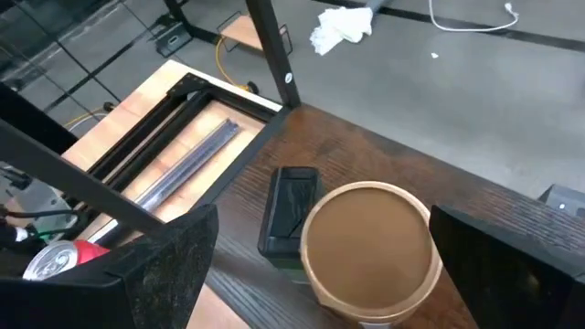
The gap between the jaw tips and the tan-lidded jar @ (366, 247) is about 29 mm.
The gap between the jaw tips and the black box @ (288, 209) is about 70 mm.
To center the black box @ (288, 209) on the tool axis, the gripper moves 17 mm left and 31 mm down.
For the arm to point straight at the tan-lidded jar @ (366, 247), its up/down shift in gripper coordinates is 21 mm down.
